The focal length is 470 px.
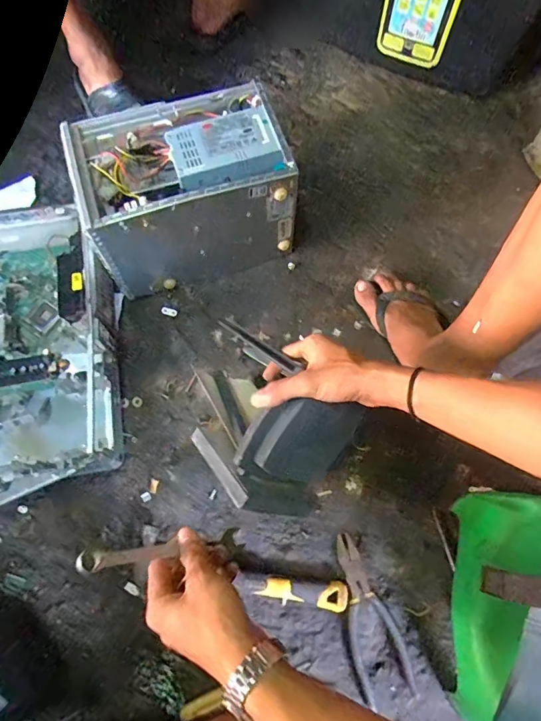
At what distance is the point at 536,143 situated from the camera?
2.713 feet

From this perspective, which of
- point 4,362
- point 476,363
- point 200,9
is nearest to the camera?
point 476,363

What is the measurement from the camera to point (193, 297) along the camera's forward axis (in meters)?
0.757

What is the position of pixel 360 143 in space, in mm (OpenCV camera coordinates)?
(164, -394, 848)

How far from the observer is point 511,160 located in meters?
0.846

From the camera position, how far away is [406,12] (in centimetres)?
79.1

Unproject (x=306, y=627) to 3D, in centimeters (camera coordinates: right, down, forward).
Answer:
(4.6, 34.3, 60.0)

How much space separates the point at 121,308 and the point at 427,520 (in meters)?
0.558

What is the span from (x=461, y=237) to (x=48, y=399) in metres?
0.721

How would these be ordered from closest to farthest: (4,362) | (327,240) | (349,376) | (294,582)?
(349,376), (294,582), (4,362), (327,240)

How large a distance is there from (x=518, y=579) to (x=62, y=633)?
1.739 feet

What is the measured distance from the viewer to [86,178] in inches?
23.46

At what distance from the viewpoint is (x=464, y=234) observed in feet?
2.641

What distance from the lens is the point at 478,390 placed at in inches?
15.73

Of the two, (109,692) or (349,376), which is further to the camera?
(109,692)

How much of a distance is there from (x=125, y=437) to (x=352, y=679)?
435 mm

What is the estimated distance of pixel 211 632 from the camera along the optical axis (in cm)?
36.0

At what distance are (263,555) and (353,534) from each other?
0.125m

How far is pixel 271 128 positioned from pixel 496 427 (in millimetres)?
475

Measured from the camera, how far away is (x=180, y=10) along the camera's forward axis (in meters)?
0.898

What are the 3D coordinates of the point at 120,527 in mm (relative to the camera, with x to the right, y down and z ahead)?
(-206, 230, 643)

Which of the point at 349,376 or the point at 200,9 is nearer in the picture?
the point at 349,376
